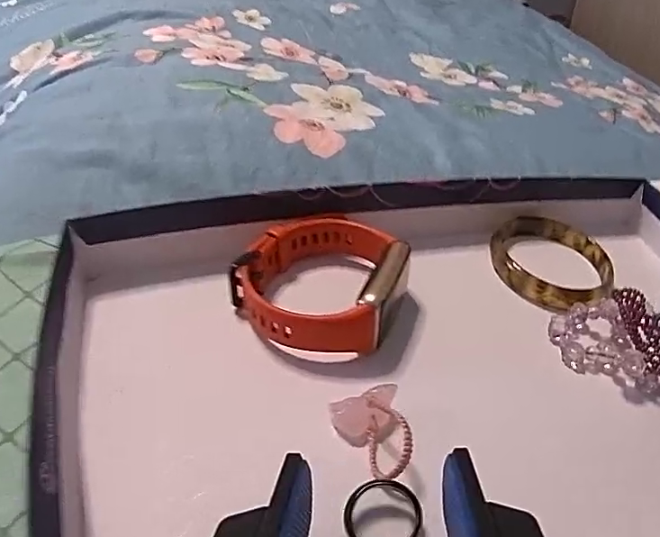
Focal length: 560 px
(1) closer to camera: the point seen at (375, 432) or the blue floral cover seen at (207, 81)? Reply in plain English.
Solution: Weighing the point seen at (375, 432) against the blue floral cover seen at (207, 81) for camera distance, the nearer is the point seen at (375, 432).
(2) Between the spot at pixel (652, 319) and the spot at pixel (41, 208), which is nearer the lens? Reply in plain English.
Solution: Checking the spot at pixel (41, 208) against the spot at pixel (652, 319), the one with less depth is the spot at pixel (652, 319).
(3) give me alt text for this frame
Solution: Gripper jaws over a white box of jewellery and an orange watch, with blue floral fabric behind.
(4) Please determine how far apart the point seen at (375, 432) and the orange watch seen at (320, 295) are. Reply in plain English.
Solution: Between the point seen at (375, 432) and the orange watch seen at (320, 295), the distance is 2.8 inches.
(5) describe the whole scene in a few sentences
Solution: A gripper's two black and blue jaws reach in over a white-lined open box, with a black ring between them and a pink hair tie just beyond. An orange-strapped watch sits further back, and a mottled brown-yellow bangle and beaded jewellery are on the right. Behind the box is blue fabric printed with pink and cream flowers, and there's a green patterned surface at the left.
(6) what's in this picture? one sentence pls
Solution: A shallow white box with dark edges holds an orange-strapped watch, a pink hair tie, a black ring and some bracelets, with gripper jaws at the bottom of the view.
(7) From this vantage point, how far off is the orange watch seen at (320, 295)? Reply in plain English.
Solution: In camera coordinates, the orange watch seen at (320, 295) has a depth of 8.8 inches.
